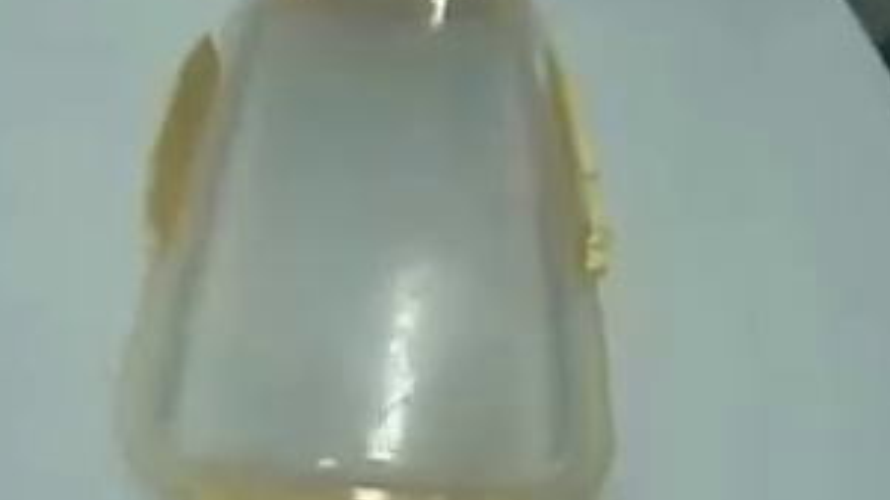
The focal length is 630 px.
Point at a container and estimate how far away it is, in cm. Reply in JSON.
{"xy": [365, 356], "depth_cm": 14.3}
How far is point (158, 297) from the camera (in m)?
0.155
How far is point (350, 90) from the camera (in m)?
0.192
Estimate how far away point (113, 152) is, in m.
0.184
